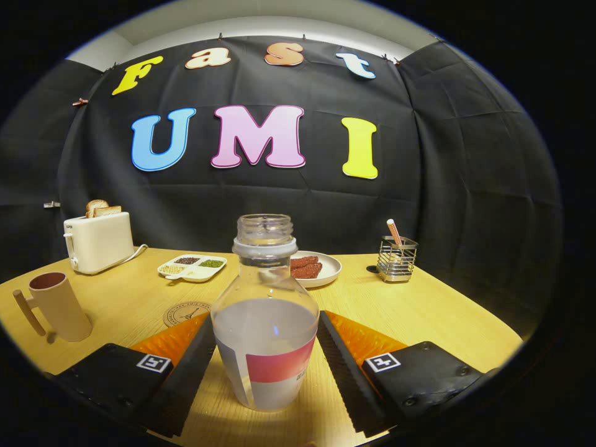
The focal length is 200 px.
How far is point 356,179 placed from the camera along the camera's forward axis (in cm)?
72.3

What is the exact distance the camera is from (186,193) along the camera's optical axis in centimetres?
64.4

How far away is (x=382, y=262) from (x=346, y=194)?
1.185ft

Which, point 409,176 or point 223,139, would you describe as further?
point 409,176

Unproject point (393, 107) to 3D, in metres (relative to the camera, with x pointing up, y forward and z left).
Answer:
(0.617, 0.723, -0.467)

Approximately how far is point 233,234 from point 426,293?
2.029 ft

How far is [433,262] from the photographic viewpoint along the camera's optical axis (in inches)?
27.82

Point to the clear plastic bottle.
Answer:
[265,323]

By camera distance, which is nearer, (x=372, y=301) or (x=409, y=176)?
(x=372, y=301)

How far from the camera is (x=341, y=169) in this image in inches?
27.99

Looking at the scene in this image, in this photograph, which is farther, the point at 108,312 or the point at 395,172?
the point at 395,172

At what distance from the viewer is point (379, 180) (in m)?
0.738

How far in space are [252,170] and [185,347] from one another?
2.178 ft

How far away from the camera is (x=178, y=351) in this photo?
0.073 meters

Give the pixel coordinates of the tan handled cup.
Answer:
[58, 305]

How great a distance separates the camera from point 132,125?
562mm

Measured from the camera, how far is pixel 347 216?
2.409 ft

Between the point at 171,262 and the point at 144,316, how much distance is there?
24.7 cm

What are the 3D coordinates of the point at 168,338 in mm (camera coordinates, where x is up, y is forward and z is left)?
(-79, 83, 74)

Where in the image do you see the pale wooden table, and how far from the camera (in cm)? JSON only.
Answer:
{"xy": [428, 310], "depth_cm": 26.9}
